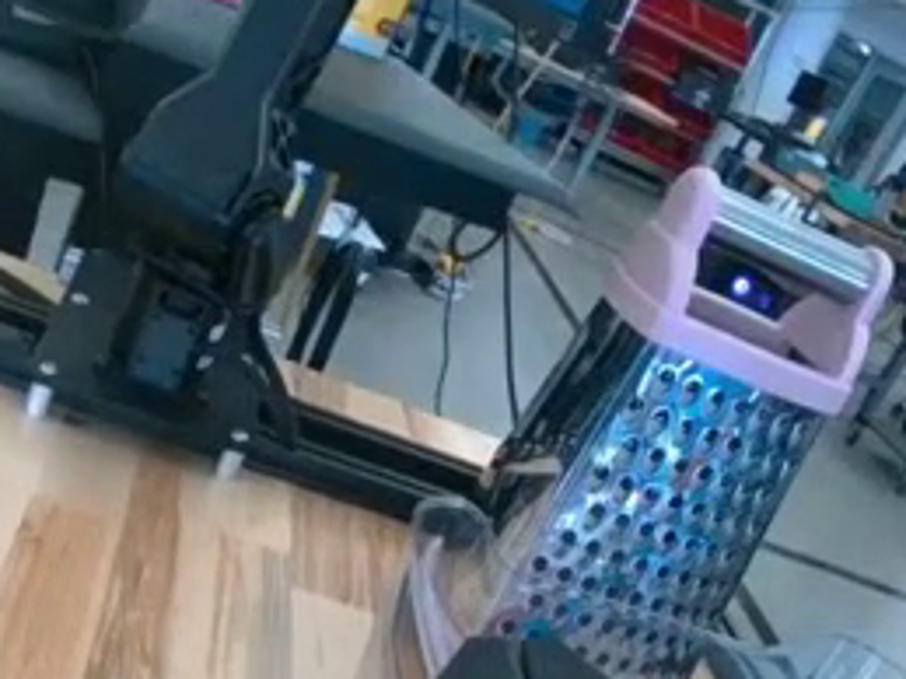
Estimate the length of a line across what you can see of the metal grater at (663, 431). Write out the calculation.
Real span ≈ 12.2 cm
Endpoints: (556, 371), (782, 497)
Span in pixels = √((782 − 556)² + (497 − 371)²) = 259 px
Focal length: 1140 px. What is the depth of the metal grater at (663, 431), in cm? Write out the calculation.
Depth = focal length × real span / span in pixels = 1140 × 12.2 / 259 = 53.7 cm
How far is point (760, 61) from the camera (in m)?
4.86
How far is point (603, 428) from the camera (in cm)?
51.1
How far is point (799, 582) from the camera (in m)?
3.44
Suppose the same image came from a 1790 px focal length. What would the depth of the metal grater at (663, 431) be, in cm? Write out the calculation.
Depth = focal length × real span / span in pixels = 1790 × 12.2 / 259 = 84.3 cm
